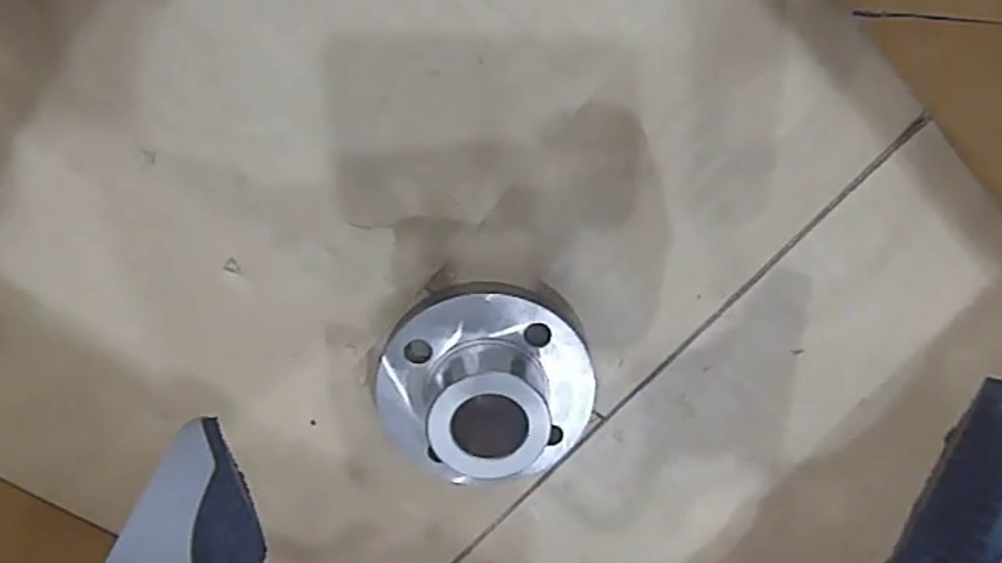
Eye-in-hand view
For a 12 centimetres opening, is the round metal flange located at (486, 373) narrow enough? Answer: Yes
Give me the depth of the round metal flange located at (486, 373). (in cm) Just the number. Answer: 17.1
